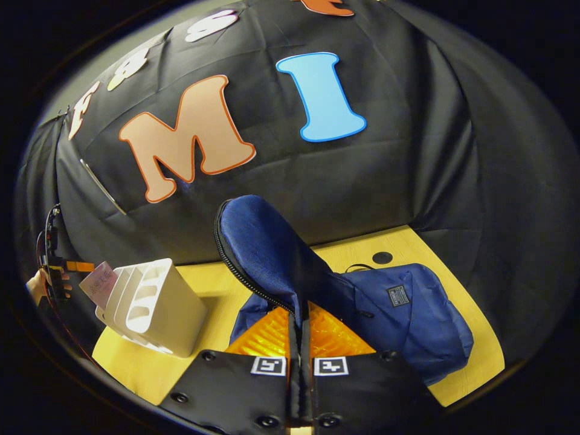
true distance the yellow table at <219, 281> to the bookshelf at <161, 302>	26.2 cm
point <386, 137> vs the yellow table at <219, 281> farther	The yellow table at <219, 281>
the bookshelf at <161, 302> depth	30.7 cm
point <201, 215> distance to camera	53.5 cm
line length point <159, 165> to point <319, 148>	44.5 cm
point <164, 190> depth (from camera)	48.7 cm
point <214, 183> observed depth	47.7 cm
